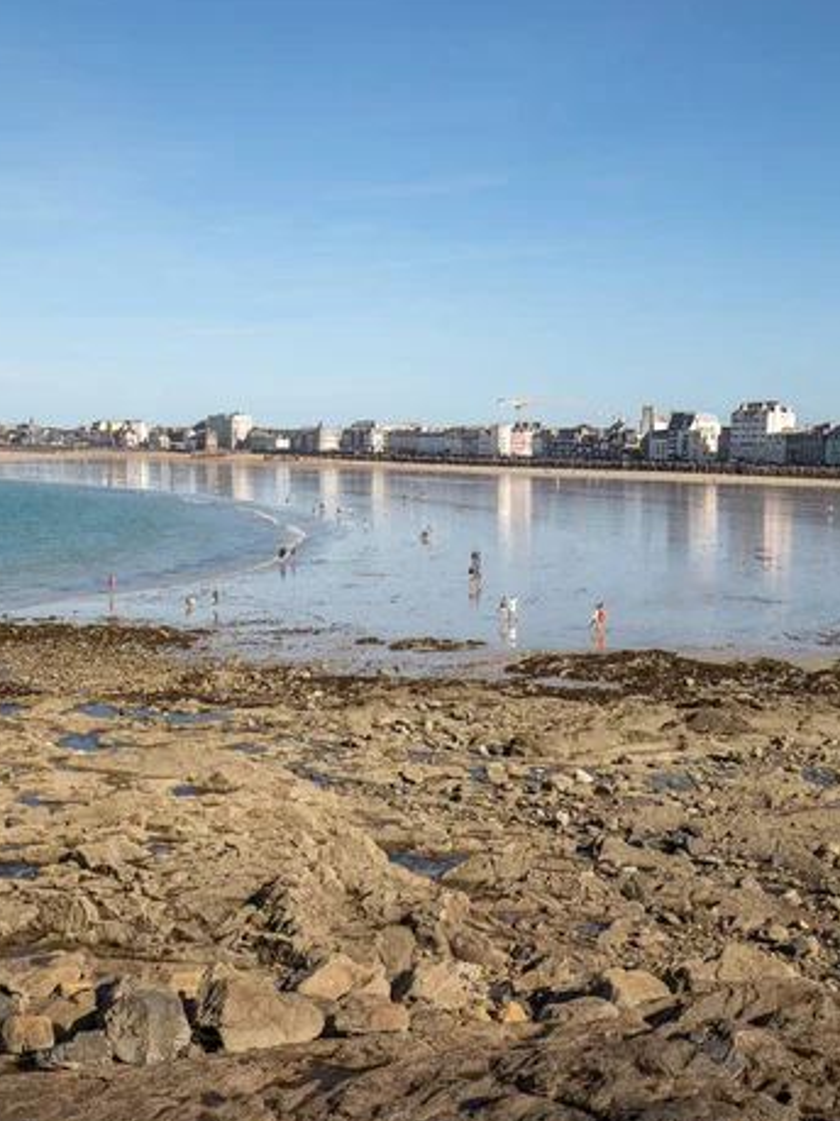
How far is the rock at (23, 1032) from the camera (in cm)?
780.1
